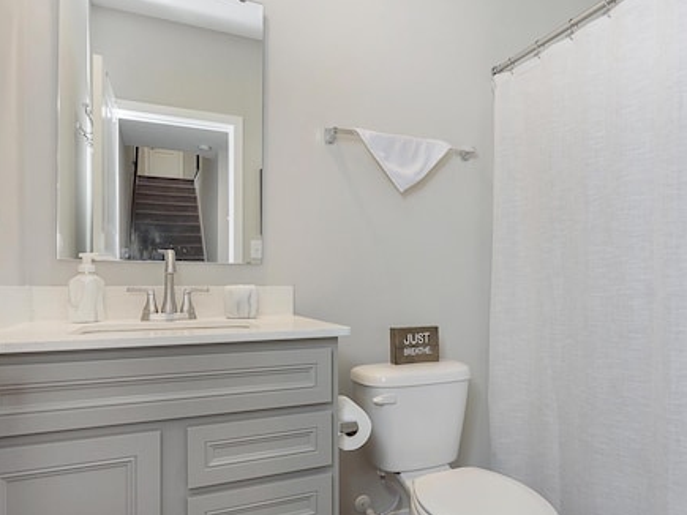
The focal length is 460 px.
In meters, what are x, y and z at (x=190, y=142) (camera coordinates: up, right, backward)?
(0.39, -0.52, -1.64)

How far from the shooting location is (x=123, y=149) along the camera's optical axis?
1578mm

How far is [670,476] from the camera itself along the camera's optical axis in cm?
118

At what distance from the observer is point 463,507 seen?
1175 millimetres

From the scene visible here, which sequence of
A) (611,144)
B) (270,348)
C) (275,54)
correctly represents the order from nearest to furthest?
(270,348), (611,144), (275,54)

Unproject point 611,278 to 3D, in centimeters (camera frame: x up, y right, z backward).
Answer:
(-7, 86, -141)

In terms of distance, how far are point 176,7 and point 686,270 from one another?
175 cm

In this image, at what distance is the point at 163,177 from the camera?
1617 mm

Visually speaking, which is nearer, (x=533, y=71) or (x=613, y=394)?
(x=613, y=394)

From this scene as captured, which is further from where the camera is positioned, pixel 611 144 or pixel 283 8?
pixel 283 8

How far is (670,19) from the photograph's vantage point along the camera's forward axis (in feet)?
4.10

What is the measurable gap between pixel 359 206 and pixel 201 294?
666 millimetres

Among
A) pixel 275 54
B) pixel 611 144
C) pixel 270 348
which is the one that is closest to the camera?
pixel 270 348

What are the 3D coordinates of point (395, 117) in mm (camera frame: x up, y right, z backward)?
(558, 215, -1871)

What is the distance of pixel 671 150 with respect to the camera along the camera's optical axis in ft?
4.06

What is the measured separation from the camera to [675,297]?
3.93 ft

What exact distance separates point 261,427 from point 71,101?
45.0 inches

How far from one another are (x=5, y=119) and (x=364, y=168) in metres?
1.10

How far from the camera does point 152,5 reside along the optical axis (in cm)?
158

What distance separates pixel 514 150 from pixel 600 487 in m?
1.26

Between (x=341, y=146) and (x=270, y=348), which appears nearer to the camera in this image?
(x=270, y=348)

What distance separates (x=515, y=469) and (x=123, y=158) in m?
1.82

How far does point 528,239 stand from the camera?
175 cm
